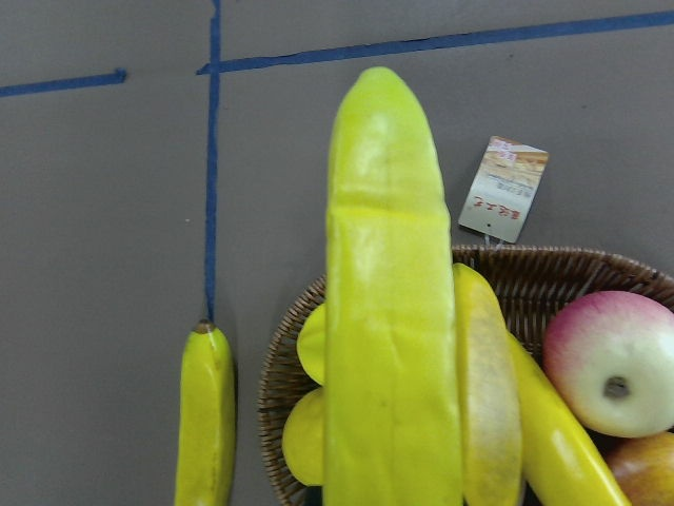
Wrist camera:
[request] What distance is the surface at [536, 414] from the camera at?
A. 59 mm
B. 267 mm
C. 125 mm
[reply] B.
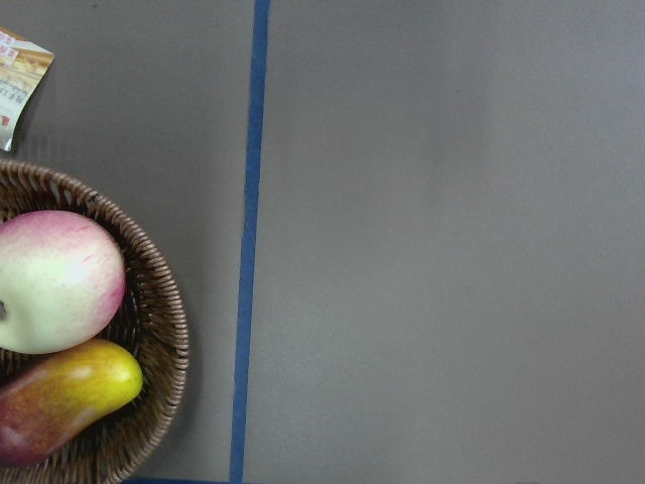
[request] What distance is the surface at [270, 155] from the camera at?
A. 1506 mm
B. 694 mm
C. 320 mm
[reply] C.
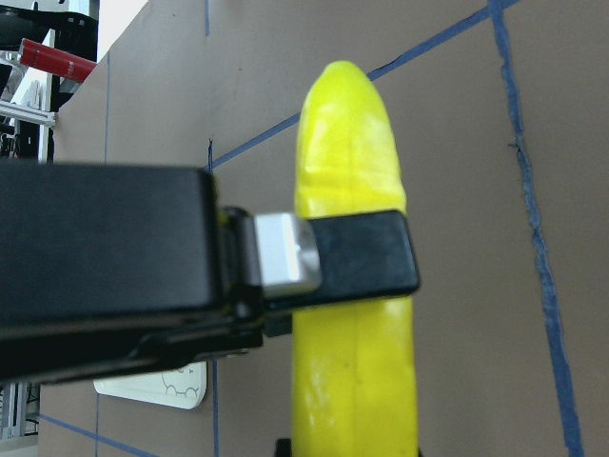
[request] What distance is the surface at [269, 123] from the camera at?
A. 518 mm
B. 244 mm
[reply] A.
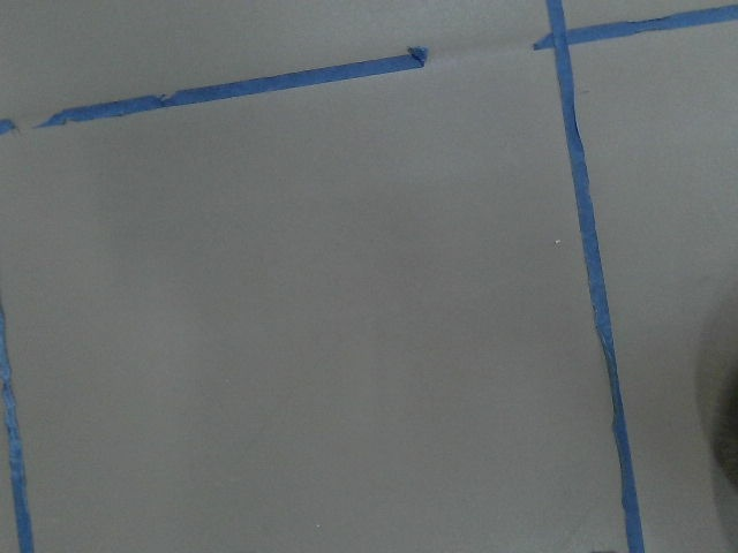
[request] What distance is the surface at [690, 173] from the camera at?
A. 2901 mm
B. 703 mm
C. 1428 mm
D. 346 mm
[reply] D.
